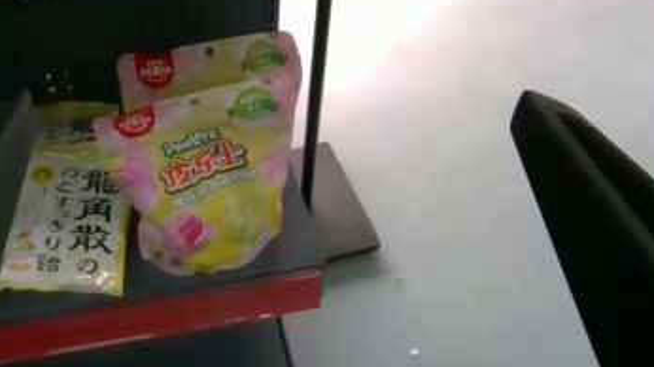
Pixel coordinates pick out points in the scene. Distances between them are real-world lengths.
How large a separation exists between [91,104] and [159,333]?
1.000ft

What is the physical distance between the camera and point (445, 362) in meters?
1.152

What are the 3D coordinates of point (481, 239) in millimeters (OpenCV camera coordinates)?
(301, 109, 1326)

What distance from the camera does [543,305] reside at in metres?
1.256

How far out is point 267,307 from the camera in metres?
0.658

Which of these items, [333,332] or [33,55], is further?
[333,332]

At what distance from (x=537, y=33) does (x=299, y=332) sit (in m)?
1.119

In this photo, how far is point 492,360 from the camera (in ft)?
3.842

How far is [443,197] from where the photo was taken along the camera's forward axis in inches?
54.24

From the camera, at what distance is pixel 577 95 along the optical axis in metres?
1.643

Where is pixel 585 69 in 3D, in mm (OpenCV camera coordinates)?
(654, -299, 1712)

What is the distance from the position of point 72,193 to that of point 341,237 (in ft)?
2.241

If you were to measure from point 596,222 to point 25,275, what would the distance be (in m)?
0.590

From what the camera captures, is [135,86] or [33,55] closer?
[135,86]

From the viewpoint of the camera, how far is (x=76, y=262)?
1.971 ft

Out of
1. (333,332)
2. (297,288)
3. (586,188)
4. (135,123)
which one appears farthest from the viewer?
(333,332)

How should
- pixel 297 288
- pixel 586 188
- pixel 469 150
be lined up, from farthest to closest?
pixel 469 150 → pixel 297 288 → pixel 586 188

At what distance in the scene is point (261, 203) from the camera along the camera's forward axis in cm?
60.9

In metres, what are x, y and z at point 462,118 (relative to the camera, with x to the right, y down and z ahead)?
(0.314, -0.156, 1.537)

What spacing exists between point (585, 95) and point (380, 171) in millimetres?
604

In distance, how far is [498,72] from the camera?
165.9 centimetres

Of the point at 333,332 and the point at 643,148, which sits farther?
the point at 643,148

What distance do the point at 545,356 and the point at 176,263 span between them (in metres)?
0.813
